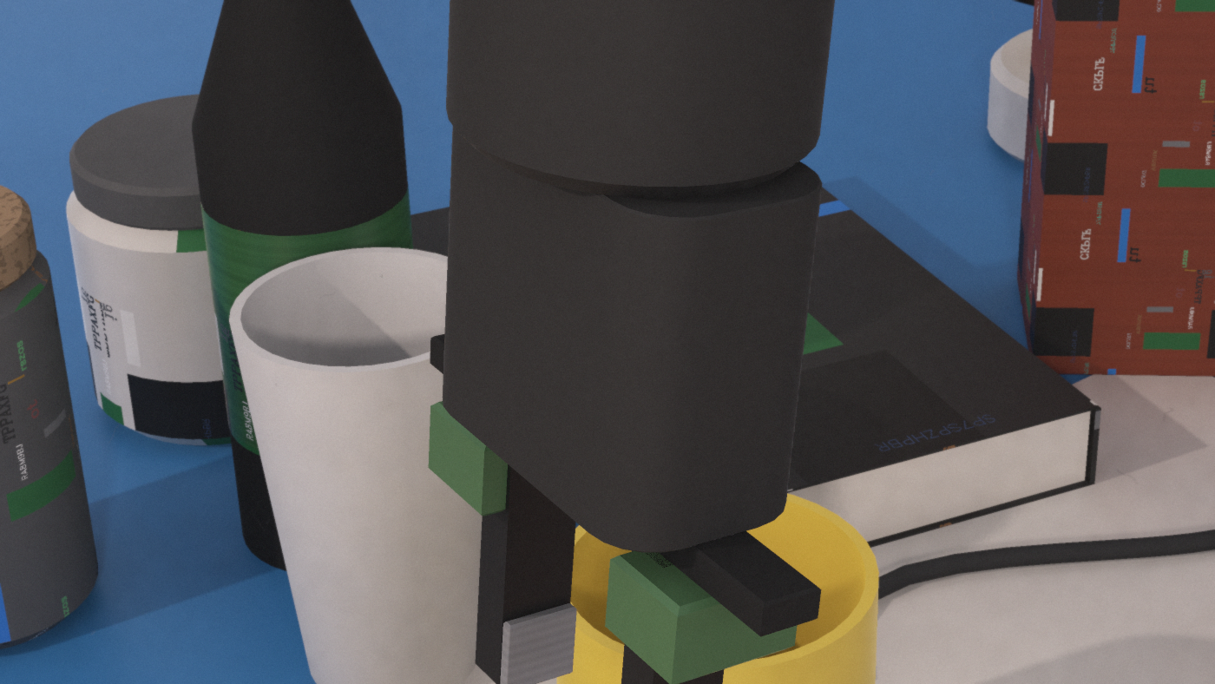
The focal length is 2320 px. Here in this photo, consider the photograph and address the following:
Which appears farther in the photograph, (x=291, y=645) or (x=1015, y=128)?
(x=1015, y=128)

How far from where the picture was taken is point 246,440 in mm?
691

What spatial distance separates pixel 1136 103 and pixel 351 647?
310 mm

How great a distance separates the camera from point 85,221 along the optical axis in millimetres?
747

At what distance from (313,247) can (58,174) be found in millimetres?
352

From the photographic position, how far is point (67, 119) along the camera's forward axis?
3.340ft

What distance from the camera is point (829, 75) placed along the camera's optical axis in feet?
3.399

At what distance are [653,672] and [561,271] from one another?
0.067m

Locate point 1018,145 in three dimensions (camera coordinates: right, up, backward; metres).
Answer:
(0.167, 0.080, -0.942)

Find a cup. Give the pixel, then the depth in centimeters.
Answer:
[361,463], 59.8 centimeters

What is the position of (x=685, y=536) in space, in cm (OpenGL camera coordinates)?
(1.2, -2.9, -34.9)

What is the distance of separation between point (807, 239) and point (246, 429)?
37.8cm

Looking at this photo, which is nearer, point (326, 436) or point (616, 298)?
point (616, 298)

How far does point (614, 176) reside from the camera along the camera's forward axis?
0.326 m

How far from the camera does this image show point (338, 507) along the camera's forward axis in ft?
1.990

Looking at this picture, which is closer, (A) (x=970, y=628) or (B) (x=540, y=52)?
(B) (x=540, y=52)

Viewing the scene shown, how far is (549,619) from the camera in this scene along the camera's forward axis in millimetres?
407

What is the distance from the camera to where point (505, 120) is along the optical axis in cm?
33.0
